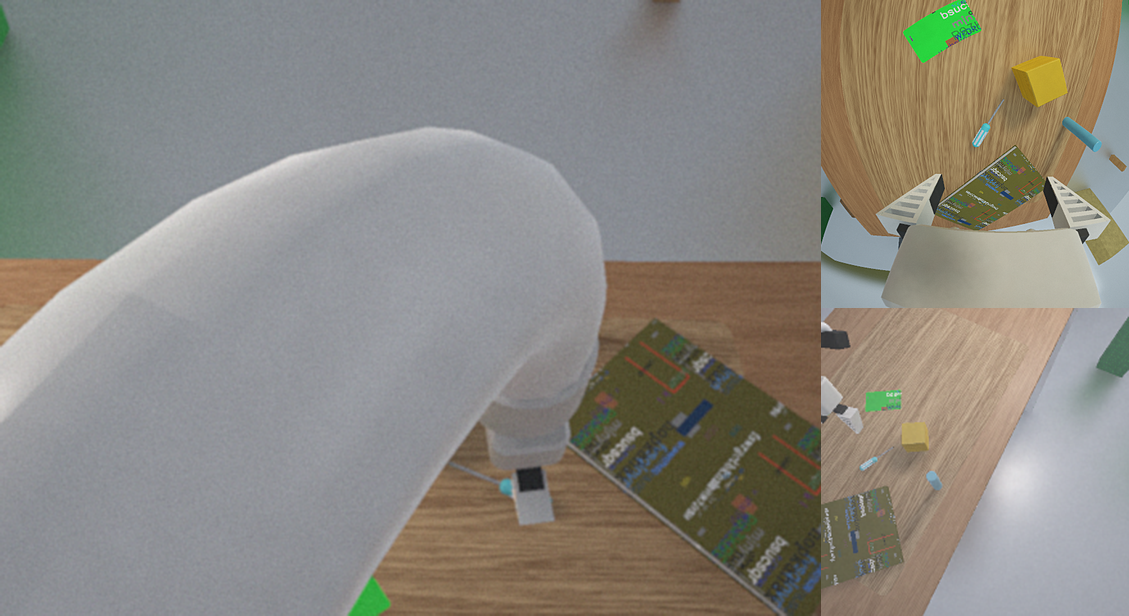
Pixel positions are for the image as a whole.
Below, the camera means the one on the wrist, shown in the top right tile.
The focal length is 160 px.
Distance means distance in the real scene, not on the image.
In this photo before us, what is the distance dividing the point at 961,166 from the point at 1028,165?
12.8 centimetres

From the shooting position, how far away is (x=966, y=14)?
0.464 feet

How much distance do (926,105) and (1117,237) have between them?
2.45 m

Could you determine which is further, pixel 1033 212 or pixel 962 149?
pixel 1033 212

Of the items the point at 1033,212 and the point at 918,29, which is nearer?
the point at 918,29

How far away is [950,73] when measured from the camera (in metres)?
0.19

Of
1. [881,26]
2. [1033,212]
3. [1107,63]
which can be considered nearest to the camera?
[881,26]

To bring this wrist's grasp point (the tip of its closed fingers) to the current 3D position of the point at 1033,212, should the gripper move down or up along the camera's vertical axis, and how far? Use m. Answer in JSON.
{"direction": "down", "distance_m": 0.154}

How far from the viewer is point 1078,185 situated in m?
1.91

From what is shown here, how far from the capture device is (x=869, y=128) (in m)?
0.21

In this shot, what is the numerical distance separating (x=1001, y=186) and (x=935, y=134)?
0.553 ft

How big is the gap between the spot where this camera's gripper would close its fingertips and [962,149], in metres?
0.15

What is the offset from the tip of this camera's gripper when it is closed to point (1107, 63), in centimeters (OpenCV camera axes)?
(22.9, -19.8, 6.8)

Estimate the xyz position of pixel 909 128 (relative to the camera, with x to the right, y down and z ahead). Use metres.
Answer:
(-0.099, -0.038, 0.223)

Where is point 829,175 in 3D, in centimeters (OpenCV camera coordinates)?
(-32.3, 4.7, 24.4)

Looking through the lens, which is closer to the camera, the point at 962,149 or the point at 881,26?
the point at 881,26

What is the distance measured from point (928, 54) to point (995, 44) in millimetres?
87

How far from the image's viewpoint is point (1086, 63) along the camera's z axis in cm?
18.9

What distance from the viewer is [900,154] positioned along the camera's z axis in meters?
0.25

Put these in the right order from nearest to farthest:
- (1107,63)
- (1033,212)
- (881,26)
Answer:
(881,26), (1107,63), (1033,212)

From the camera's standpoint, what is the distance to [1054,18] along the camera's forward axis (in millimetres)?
146

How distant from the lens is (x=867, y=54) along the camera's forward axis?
0.487 feet

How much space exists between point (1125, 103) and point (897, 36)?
2.17 metres

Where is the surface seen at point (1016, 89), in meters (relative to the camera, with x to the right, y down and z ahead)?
(0.058, -0.094, 0.211)

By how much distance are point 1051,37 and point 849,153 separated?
1.251 feet

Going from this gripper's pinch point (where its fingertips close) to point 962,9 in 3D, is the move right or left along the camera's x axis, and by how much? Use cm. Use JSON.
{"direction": "left", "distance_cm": 3.7}

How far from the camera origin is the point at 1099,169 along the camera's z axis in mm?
1804
